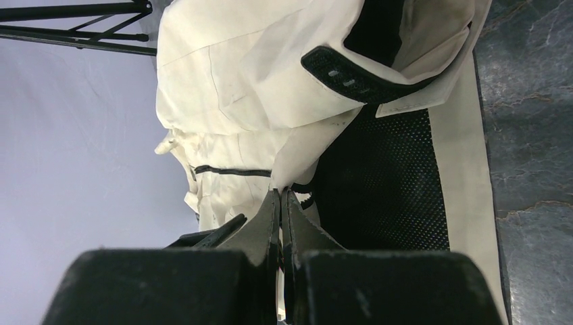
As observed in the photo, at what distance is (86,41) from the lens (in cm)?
46.1

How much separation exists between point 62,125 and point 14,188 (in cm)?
17.7

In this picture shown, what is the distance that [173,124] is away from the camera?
1.596 feet

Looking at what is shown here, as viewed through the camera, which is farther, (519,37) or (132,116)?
(132,116)

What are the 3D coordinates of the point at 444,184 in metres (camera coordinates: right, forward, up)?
(0.096, 0.174, -0.013)

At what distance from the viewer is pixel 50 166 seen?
27.91 inches

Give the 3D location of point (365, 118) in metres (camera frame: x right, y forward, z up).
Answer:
(0.058, 0.208, 0.032)

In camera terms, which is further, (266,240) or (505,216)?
(505,216)

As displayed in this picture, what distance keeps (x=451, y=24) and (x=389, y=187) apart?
0.110 m

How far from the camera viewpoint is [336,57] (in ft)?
0.386

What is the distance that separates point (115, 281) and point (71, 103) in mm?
871

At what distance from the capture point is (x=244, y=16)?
258 mm

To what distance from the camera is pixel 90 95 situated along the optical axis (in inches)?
29.01

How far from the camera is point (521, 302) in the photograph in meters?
0.161

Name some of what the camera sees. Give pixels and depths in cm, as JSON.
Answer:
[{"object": "small black tag", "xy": [352, 77], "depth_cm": 12.2}]

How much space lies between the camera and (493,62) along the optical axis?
0.447 ft

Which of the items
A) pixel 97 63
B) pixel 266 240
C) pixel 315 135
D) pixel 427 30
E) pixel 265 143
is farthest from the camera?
pixel 97 63

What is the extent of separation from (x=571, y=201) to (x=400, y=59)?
0.337 ft
